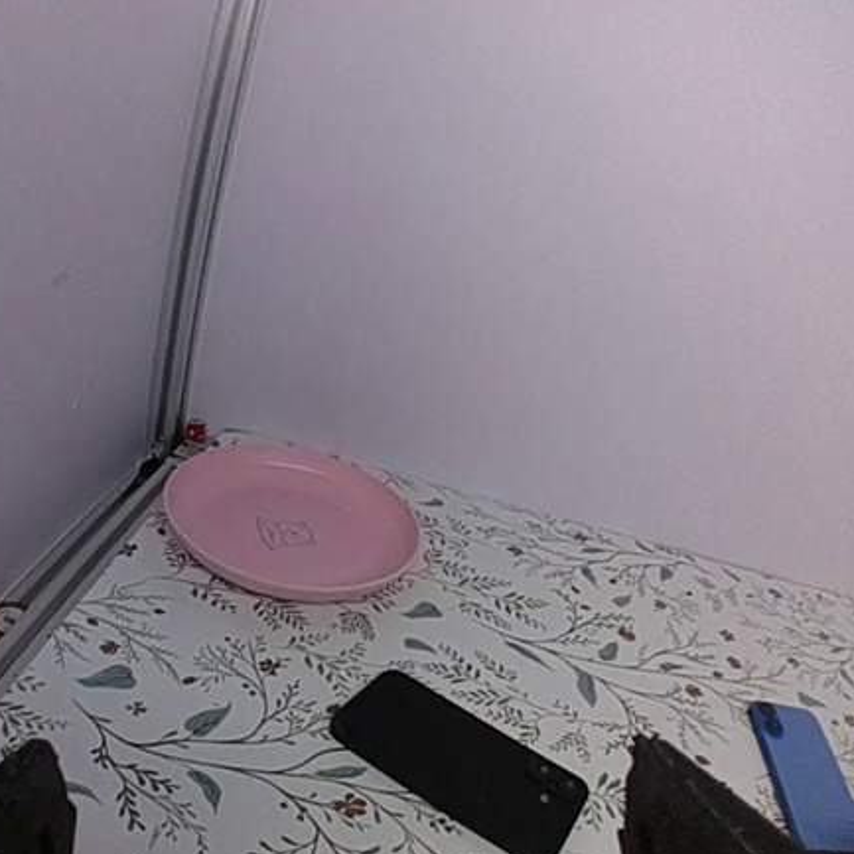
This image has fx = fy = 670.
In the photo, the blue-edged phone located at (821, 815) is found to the right of the gripper.
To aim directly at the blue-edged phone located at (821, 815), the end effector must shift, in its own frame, down.
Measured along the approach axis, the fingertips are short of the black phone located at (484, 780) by 16.2 centimetres.
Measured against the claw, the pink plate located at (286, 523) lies left.
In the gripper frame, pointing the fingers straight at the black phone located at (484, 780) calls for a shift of 7.6 centimetres right and 22.3 centimetres down.
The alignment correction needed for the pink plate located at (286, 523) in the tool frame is 4.7 centimetres left and 19.4 centimetres down.
